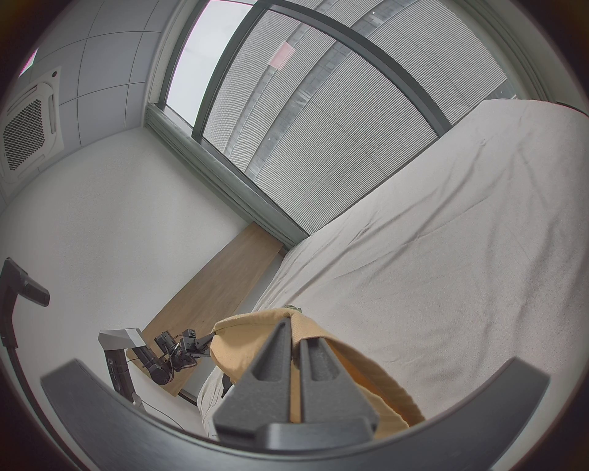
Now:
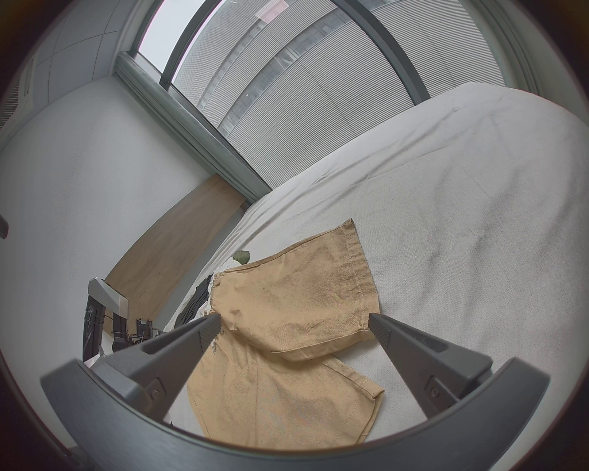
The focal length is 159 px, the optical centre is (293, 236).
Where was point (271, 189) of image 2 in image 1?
[308, 234]
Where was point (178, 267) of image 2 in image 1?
[221, 316]
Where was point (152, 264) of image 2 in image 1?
[196, 313]
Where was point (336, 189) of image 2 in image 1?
[386, 246]
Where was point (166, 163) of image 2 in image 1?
[205, 214]
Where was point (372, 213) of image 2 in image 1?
[431, 280]
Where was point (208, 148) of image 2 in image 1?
[244, 199]
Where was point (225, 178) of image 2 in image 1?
[263, 225]
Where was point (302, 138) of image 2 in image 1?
[334, 184]
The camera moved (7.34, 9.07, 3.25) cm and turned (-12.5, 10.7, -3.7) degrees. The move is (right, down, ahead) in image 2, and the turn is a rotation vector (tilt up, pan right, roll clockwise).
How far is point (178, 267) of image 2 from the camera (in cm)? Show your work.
Same point in image 1: (221, 316)
Lens distortion: too large to triangulate
Depth by eye ≈ 91.1 cm
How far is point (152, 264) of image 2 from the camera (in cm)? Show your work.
Same point in image 1: (196, 313)
Lens distortion: too large to triangulate
Depth by eye ≈ 79.7 cm
